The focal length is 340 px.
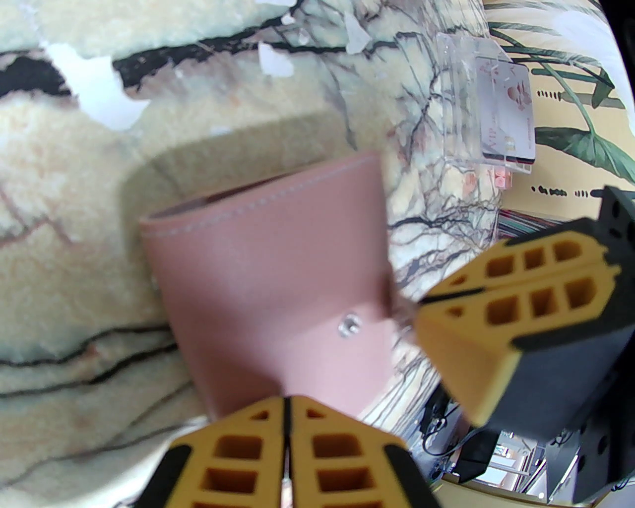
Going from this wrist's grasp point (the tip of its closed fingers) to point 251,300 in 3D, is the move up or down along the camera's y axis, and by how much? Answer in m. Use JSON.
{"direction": "up", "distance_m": 0.033}

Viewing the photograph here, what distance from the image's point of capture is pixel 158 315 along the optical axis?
0.079m

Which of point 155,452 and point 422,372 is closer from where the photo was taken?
point 155,452

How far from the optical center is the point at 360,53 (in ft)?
0.412

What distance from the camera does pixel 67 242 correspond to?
0.197ft

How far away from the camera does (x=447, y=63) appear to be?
212 millimetres

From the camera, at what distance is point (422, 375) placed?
26.1cm

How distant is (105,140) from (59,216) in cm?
2.0

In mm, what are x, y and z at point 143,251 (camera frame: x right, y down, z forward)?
(-35, 2, 75)

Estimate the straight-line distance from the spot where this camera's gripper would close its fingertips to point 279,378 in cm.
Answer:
1.1

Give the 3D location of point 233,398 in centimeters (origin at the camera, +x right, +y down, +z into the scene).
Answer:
(-1.4, 4.1, 8.0)

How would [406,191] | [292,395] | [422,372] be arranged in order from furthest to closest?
[422,372], [406,191], [292,395]

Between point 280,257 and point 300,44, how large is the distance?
76 mm

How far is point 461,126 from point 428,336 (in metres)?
0.222

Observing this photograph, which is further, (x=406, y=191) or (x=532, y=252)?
(x=406, y=191)

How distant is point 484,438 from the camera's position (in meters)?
0.517

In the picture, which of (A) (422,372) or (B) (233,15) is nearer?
(B) (233,15)

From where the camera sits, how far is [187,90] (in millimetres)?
75

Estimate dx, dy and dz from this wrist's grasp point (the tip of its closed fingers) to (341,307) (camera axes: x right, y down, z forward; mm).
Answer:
(21, -27, 6)

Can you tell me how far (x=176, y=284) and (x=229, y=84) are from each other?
0.056m

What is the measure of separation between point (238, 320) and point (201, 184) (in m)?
0.036

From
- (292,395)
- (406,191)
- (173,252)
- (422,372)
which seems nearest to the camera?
(173,252)

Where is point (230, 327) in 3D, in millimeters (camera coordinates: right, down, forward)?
(-13, 19, 73)

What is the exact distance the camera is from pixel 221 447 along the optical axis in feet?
0.214

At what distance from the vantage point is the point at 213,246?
6.6 cm

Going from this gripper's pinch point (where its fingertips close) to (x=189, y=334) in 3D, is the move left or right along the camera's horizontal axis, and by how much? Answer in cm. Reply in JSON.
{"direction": "left", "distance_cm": 1.7}

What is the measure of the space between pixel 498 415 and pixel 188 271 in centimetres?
9.0
